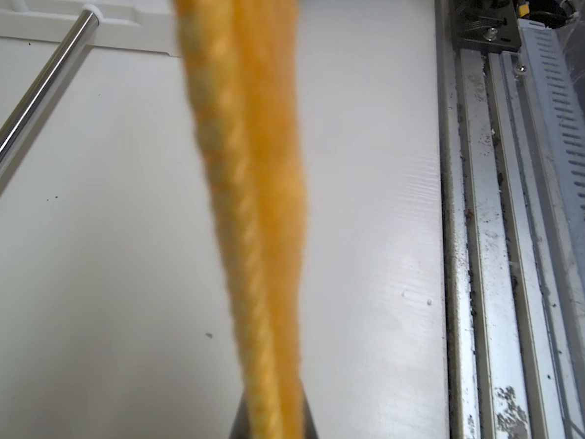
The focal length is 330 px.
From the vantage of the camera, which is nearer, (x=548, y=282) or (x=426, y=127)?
(x=548, y=282)

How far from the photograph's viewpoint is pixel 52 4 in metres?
0.317

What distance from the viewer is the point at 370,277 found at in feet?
0.798

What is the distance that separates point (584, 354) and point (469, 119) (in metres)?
0.196

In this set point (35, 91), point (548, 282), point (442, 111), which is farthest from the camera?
point (442, 111)

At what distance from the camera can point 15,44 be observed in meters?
0.337

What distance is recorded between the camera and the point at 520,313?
24.1cm

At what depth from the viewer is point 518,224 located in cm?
26.9

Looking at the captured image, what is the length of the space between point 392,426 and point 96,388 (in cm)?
17.8

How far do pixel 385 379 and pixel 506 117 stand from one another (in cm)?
26.0

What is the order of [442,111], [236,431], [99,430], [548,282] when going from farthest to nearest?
1. [442,111]
2. [548,282]
3. [99,430]
4. [236,431]

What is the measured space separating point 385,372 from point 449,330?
0.180ft

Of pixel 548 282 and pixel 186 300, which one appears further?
pixel 548 282

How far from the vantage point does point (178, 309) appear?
0.223 metres

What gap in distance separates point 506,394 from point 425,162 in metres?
0.169

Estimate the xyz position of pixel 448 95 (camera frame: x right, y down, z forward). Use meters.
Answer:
(0.154, -0.116, 0.334)

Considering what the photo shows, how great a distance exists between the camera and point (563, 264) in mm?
254

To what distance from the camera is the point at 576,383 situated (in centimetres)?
21.6

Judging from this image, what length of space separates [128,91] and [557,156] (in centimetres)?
40.0

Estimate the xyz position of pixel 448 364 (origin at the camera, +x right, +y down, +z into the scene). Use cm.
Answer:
(10.0, 8.8, 22.3)

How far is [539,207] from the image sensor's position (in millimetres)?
276

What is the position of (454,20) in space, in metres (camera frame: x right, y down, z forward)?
(0.182, -0.211, 0.378)

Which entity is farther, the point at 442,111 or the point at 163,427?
the point at 442,111
